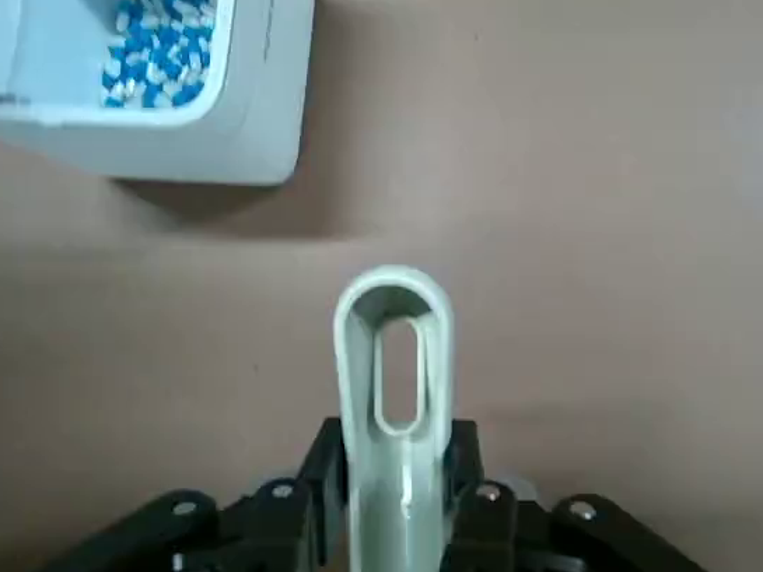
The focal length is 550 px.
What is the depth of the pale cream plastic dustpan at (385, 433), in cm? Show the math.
Actual span ≈ 2.7 cm
Endpoints: (343, 433), (450, 433)
Apparent span = 450 - 343 = 107 px
Distance from the camera = focal length · actual span / apparent span = 550 · 2.7 / 107 = 13.9 cm
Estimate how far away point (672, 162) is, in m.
0.327
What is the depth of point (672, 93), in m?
0.332
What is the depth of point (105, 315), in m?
0.347
